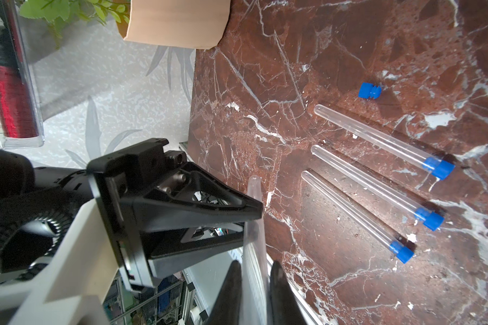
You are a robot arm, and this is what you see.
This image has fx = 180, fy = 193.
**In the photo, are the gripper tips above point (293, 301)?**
yes

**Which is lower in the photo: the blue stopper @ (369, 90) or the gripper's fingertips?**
the gripper's fingertips

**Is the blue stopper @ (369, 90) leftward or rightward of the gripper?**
right

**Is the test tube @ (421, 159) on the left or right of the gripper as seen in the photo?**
right

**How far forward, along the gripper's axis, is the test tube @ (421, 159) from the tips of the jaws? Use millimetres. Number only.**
110

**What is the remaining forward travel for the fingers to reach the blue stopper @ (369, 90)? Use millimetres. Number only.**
162

